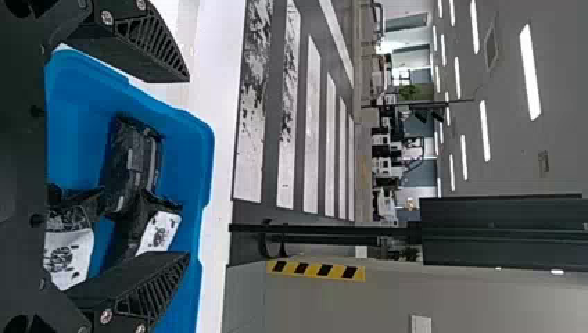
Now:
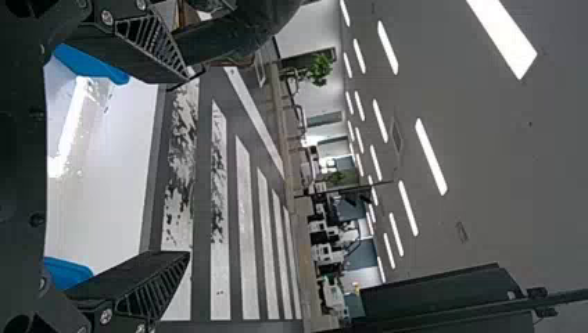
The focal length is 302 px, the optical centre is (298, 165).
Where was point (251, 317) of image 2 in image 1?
[310, 210]
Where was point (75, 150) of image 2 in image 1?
[188, 25]
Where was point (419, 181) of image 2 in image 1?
[506, 101]
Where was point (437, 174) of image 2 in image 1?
[532, 94]
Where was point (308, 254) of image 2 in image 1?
[368, 165]
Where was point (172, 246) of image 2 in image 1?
[247, 138]
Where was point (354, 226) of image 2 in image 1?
[419, 144]
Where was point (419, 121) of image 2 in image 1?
[527, 28]
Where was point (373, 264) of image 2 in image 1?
[432, 184]
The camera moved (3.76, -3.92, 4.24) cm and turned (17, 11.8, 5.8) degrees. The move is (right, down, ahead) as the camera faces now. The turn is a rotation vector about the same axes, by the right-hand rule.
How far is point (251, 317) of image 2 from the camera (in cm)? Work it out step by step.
Match in image 1: (310, 210)
Lens distortion: small
With the camera's turn undone = (310, 210) rotated by (-17, -11.8, -5.8) degrees = (255, 312)
Parallax in y = 312 - 317 = -5 px, too small to triangulate
Depth ≈ 326.2 cm
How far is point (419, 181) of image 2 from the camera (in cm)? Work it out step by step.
Match in image 1: (506, 101)
Lens distortion: small
With the camera's turn undone = (506, 101) rotated by (-17, -11.8, -5.8) degrees = (419, 179)
Parallax in y = 179 - 181 = -2 px, too small to triangulate
Depth ≈ 560.5 cm
